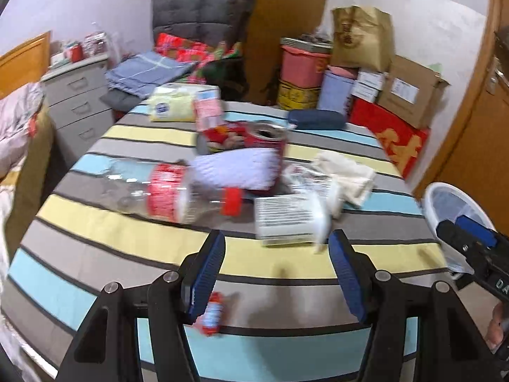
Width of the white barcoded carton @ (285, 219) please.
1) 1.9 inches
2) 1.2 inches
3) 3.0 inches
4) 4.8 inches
1

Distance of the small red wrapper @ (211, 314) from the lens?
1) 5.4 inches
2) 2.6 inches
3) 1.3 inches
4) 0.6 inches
1

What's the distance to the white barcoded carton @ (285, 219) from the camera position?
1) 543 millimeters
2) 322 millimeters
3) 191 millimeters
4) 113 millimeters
3

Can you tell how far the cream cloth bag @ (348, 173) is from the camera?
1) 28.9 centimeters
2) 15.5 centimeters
1

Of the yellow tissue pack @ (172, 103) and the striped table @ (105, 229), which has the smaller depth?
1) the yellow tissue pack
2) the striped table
2

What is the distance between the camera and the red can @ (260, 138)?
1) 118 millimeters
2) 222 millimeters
2

